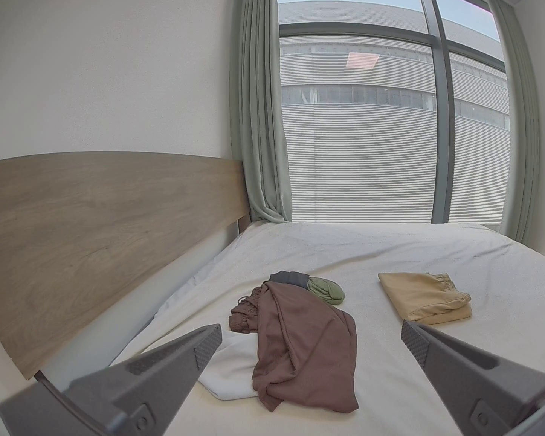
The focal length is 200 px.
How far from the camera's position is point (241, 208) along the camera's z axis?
4.522 ft

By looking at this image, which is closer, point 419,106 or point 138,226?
point 138,226

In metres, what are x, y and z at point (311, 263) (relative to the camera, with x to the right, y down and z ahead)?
(0.163, 0.194, 0.801)

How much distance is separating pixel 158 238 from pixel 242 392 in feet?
1.80

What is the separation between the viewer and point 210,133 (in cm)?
107.6

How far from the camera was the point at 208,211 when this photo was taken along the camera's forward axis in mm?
973

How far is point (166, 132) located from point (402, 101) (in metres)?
1.65

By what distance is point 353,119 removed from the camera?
1.34 metres

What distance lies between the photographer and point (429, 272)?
601 mm

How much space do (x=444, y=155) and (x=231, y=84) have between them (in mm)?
1744

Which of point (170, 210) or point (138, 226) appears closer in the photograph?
point (138, 226)

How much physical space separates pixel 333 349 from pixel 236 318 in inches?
9.85

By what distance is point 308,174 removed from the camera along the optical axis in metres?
1.50

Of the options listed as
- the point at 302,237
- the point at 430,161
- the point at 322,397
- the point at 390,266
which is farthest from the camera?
the point at 430,161

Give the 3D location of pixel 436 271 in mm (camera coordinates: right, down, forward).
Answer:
(650, 214, 593)

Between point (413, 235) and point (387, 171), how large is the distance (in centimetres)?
60.7

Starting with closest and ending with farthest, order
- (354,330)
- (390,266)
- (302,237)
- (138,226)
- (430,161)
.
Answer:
(354,330), (138,226), (390,266), (302,237), (430,161)

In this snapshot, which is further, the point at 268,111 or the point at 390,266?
the point at 268,111

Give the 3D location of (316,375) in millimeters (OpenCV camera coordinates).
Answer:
(73, 300, 297)

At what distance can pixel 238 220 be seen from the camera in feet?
4.76

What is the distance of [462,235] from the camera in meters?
0.92

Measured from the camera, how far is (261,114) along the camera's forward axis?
1.29 m

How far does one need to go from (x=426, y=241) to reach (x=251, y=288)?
100.4 centimetres
